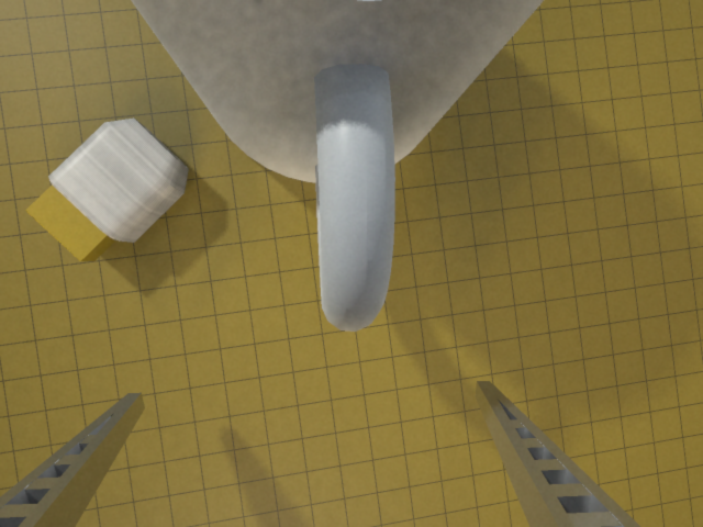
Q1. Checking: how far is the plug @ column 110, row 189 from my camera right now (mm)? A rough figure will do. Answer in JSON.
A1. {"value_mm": 108}

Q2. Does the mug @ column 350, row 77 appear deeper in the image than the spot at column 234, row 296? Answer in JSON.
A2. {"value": false}

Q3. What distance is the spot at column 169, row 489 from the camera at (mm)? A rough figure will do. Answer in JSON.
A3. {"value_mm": 125}

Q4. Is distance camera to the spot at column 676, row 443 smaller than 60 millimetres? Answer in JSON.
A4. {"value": false}

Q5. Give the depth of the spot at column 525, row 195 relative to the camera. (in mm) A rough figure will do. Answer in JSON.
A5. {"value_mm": 134}

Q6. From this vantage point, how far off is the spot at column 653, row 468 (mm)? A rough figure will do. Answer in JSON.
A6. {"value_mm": 138}

